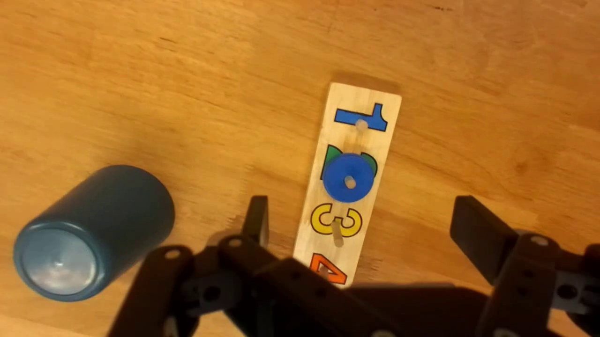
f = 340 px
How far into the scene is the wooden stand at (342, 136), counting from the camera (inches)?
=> The wooden stand at (342, 136) sits about 10.4 inches away.
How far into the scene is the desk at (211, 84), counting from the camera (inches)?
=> The desk at (211, 84) sits about 10.2 inches away.
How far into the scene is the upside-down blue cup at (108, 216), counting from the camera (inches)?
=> The upside-down blue cup at (108, 216) sits about 8.4 inches away.
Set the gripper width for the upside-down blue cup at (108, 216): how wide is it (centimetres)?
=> Around 6.1 centimetres, I'd say.
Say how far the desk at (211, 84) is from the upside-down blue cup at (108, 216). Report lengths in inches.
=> Looks like 4.6 inches.
